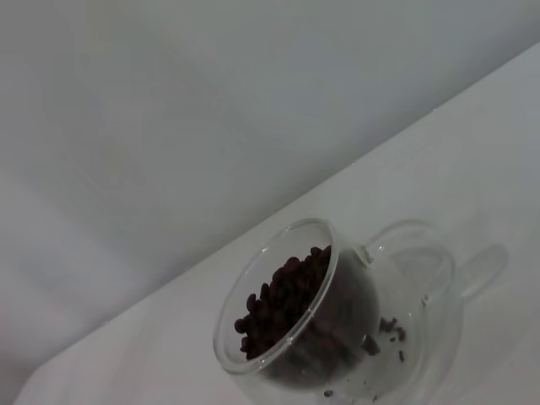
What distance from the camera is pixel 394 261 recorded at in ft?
1.060

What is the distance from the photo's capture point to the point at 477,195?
309mm

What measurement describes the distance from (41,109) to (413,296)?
36.6 centimetres

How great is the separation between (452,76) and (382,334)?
10.06 inches

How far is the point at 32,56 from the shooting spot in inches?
16.98

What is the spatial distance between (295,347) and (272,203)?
30.5cm

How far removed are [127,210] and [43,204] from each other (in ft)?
0.293

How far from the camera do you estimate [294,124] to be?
1.489ft

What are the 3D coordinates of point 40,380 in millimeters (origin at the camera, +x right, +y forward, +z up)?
(-345, 758, -259)

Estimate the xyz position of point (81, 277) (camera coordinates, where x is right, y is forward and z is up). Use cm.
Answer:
(-23.3, 61.8, -8.8)

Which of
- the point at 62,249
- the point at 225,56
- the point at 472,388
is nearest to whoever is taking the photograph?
the point at 472,388

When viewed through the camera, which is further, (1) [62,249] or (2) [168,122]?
(1) [62,249]

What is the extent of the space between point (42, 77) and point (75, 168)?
98 mm

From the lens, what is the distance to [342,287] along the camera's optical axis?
0.223 metres

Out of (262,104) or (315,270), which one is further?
(262,104)

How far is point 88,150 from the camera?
1.614 ft

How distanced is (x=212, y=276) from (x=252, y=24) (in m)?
0.249

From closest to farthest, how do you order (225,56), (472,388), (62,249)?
(472,388) → (225,56) → (62,249)

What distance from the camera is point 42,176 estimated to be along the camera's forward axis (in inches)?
20.39

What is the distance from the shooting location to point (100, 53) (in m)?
0.425

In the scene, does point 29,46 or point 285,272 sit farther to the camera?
point 29,46

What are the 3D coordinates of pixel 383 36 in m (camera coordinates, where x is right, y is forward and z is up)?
(0.084, 0.399, 0.130)

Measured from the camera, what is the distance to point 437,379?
25.0 centimetres
